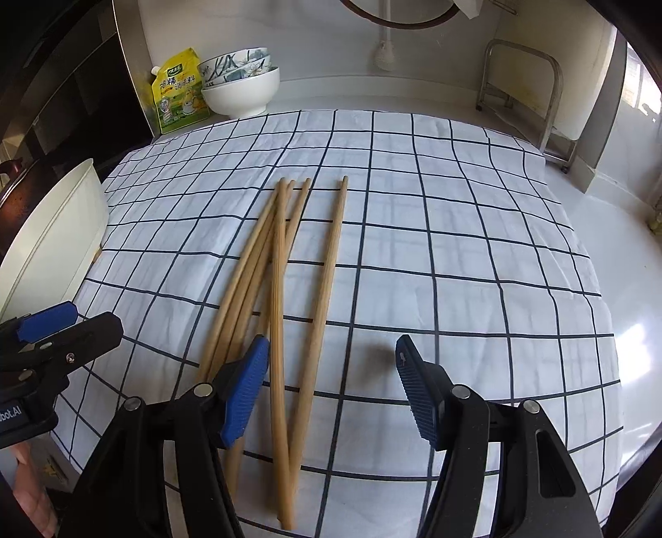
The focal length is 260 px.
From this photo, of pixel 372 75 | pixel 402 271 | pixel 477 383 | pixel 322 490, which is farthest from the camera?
pixel 372 75

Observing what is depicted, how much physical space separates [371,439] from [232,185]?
9.03 inches

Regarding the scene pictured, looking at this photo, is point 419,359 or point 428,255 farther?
point 428,255

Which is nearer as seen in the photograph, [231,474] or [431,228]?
[231,474]

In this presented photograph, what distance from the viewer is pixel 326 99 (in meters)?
0.36

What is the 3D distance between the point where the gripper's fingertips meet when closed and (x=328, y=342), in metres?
0.007

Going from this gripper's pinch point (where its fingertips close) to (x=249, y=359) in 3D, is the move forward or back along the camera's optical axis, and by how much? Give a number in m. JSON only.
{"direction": "back", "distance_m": 0.034}

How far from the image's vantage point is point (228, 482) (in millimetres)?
86

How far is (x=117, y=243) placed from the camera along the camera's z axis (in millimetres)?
193

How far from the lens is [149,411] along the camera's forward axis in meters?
0.06

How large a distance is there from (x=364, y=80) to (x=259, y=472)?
532mm

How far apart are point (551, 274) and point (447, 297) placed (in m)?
0.10

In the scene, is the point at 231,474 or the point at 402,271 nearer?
the point at 231,474

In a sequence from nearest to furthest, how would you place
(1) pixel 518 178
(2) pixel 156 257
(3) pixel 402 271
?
(3) pixel 402 271
(2) pixel 156 257
(1) pixel 518 178

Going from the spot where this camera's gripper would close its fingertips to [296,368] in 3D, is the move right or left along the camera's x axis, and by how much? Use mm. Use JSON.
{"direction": "left", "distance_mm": 19}

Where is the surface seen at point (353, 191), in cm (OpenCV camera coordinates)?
(1.7, -7.4, 19.7)

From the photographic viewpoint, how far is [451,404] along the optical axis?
0.227ft

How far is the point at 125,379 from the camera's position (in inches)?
4.59

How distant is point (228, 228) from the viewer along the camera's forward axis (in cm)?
18.1

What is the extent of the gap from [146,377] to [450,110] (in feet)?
1.73

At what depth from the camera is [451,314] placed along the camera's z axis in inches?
5.22

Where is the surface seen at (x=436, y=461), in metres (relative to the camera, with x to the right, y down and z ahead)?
(0.048, 0.083, 0.090)

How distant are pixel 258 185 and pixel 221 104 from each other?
23.0 centimetres

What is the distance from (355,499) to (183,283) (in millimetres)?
167

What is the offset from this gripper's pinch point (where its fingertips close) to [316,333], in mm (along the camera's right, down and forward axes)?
(-10, -10, 2)

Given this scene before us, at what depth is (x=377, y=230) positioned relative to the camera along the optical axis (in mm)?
171

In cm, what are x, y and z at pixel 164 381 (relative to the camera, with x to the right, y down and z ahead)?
(-9.9, 5.8, 11.8)
